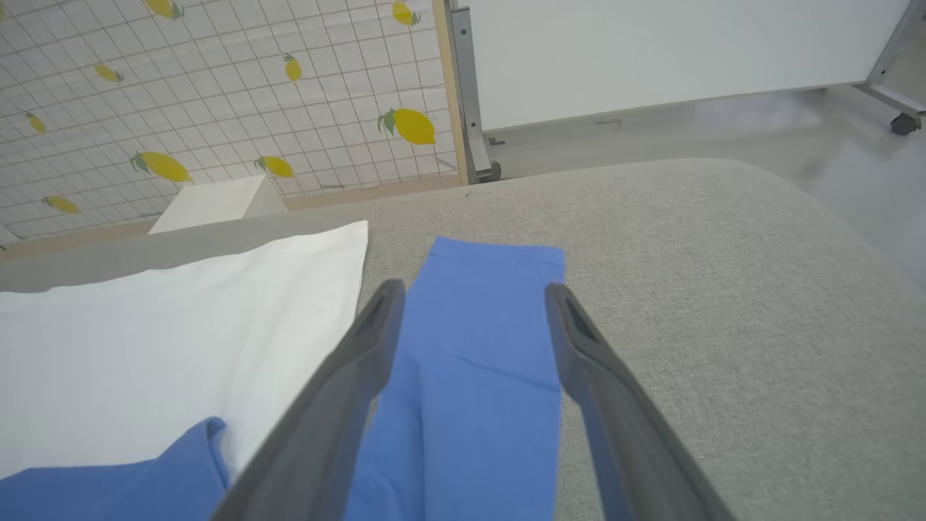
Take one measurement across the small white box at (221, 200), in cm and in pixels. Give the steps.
True size ≈ 24.6 cm
Edges: (165, 210), (276, 191)
Size in pixels = √((276 − 165)² + (210 − 191)²) = 113 px
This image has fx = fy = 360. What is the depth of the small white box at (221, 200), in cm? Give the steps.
Distance = focal length × true size ÷ size in pixels = 360 × 24.6 ÷ 113 = 78.4 cm
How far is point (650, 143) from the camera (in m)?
1.002
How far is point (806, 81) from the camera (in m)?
0.939
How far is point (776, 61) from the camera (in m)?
0.898
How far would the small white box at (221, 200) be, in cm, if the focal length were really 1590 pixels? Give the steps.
Distance = focal length × true size ÷ size in pixels = 1590 × 24.6 ÷ 113 = 346.1 cm
